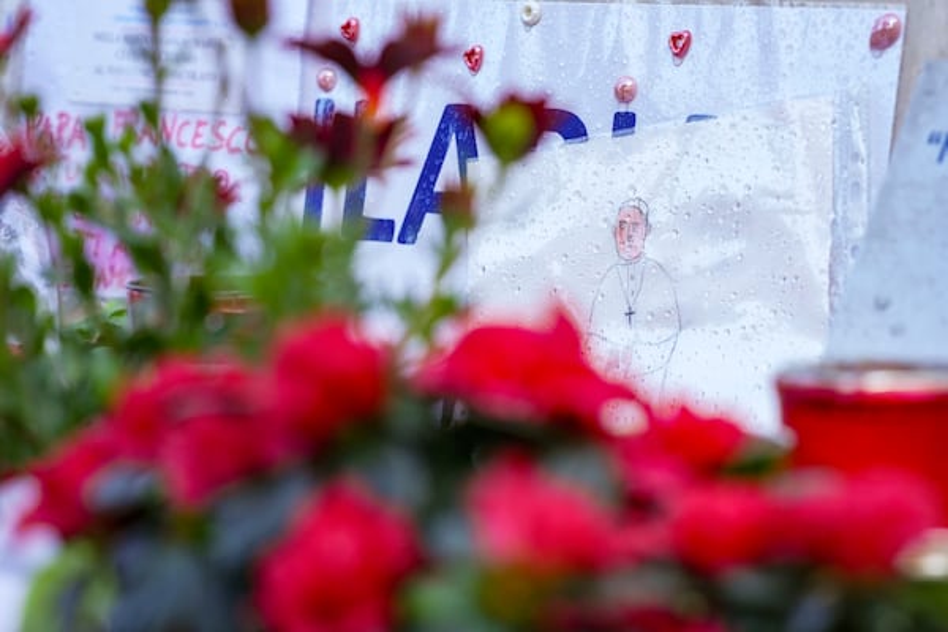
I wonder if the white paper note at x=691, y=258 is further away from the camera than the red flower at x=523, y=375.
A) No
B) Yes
B) Yes
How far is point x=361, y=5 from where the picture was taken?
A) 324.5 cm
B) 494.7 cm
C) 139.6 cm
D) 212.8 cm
C) 139.6 cm
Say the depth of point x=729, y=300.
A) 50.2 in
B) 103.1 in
A) 50.2 in
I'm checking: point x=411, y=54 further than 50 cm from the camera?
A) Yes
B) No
A) Yes
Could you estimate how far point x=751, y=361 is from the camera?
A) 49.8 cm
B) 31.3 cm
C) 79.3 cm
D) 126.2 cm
D) 126.2 cm
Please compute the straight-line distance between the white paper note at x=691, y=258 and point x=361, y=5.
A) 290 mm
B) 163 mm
A) 290 mm
